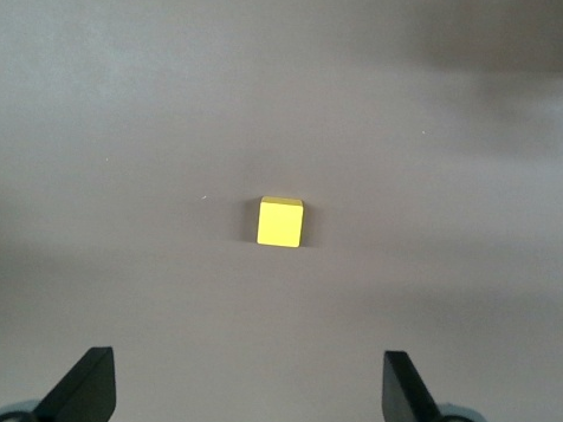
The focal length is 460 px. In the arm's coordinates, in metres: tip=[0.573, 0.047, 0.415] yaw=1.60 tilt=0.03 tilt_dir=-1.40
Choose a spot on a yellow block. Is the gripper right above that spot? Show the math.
Yellow block: at (282, 214)
Going straight down, the gripper lands at: (279, 208)
Error right in the picture ≈ 0.003 m
Error up in the picture ≈ -0.007 m
Picture right, in the arm's axes = (cos(yaw), sin(yaw)) = (cos(1.60), sin(1.60)) = (-0.029, 1.000)
Picture up, in the arm's axes = (-sin(yaw), cos(yaw)) = (-1.000, -0.029)
Move = error right × picture right + error up × picture up = 0.003 × (-0.029, 1.000) + (-0.007) × (-1.000, -0.029) = (0.007, 0.003) m
New position = tip + move = (0.573, 0.047) + (0.007, 0.003) = (0.580, 0.050) m
Distance to move = √(0.007² + 0.003²) = 0.008 m
Lined up (within 0.02 m)? 0.008 < 0.02, so yes
